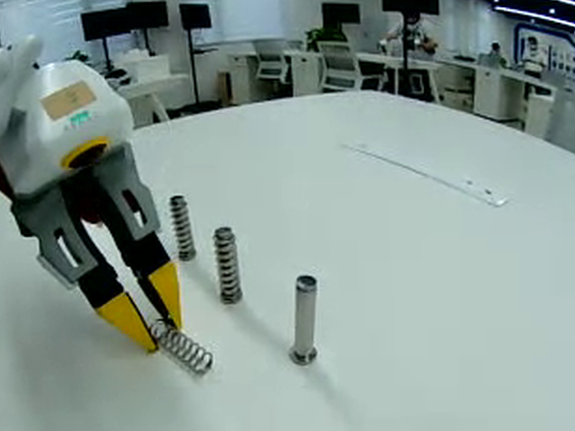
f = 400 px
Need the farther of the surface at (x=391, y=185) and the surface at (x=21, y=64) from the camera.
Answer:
The surface at (x=391, y=185)
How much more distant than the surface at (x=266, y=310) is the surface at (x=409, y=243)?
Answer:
Roughly 0.091 m
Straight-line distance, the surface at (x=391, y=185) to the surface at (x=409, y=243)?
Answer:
Roughly 0.150 m
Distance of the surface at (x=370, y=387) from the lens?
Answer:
Roughly 0.217 m
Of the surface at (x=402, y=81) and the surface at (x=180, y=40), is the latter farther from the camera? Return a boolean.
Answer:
True
